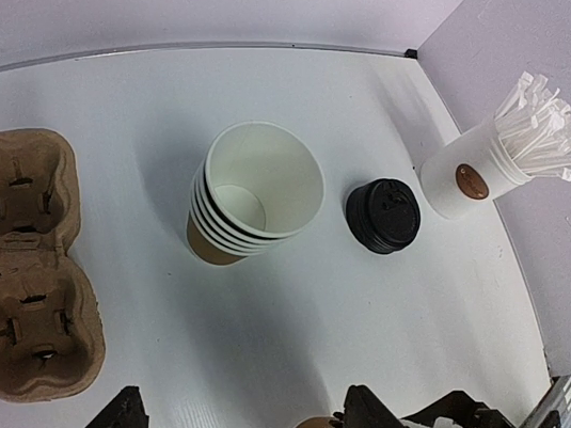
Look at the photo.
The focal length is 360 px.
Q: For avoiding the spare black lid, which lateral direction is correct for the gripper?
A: Left.
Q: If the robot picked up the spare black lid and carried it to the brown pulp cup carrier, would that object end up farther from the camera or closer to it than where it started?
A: Closer.
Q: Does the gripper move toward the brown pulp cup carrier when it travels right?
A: No.
